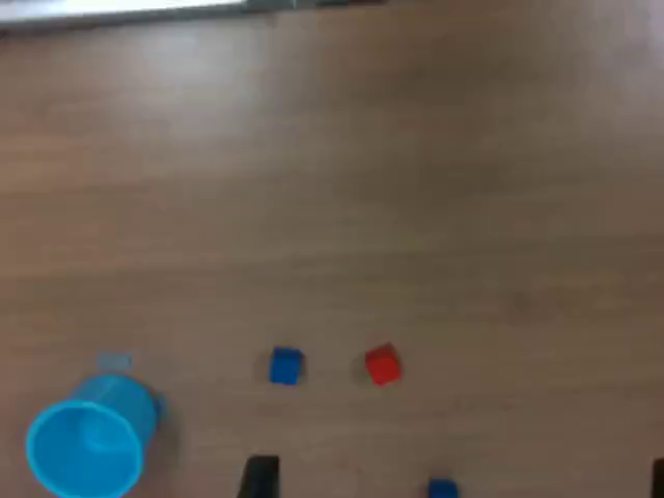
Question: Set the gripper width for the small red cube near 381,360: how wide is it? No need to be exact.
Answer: about 1 in

